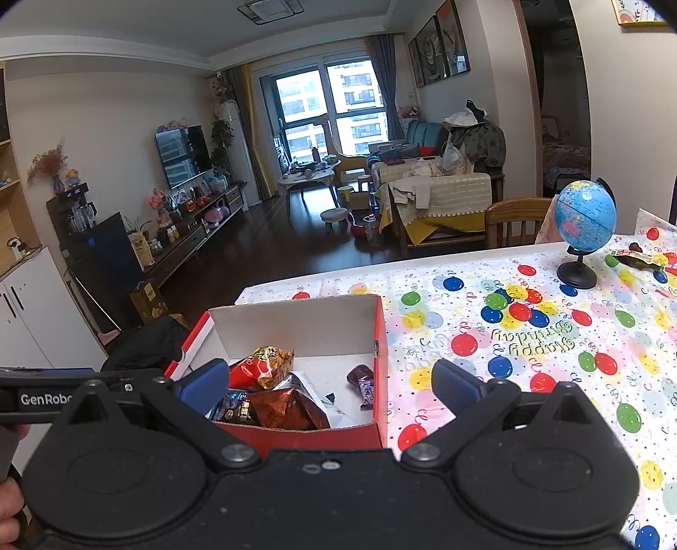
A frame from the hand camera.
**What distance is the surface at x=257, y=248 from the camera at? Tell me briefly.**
Somewhere near 120.3 inches.

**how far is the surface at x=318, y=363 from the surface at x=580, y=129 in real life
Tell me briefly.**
Looks like 184.6 inches.

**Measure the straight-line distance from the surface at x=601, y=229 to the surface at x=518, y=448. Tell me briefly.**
It comes to 22.8 inches.

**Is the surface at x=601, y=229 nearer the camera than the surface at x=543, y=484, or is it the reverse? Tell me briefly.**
The surface at x=543, y=484 is in front.

